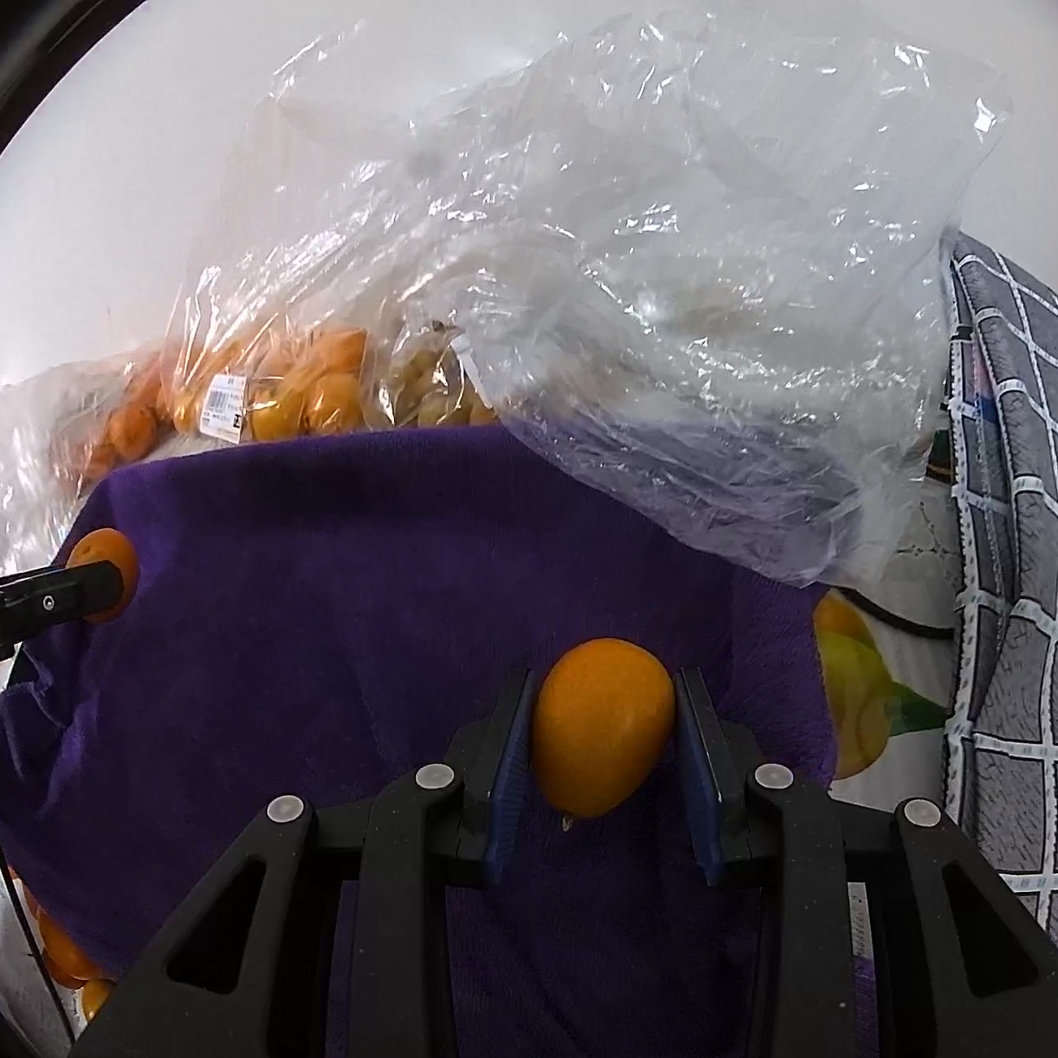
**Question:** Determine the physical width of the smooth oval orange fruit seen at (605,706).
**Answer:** 2.9 centimeters.

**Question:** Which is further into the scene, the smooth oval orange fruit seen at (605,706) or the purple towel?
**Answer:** The purple towel.

